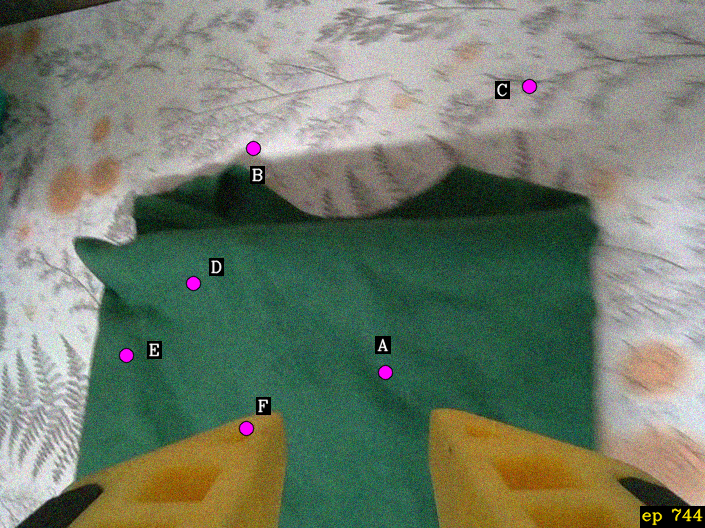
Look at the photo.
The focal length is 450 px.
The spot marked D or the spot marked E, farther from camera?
spot marked E
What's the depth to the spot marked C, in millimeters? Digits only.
219
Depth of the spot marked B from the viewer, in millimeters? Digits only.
278
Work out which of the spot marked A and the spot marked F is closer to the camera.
spot marked F
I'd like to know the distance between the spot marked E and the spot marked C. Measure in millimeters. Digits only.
254
